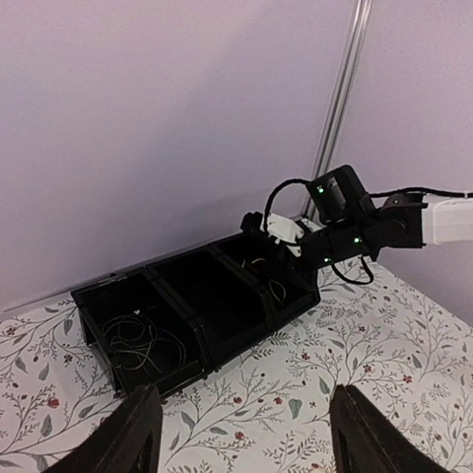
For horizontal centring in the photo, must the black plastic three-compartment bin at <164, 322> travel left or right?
Right.
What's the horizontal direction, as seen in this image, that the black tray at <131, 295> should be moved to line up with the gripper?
Right.
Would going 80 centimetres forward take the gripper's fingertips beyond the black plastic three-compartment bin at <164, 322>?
Yes.
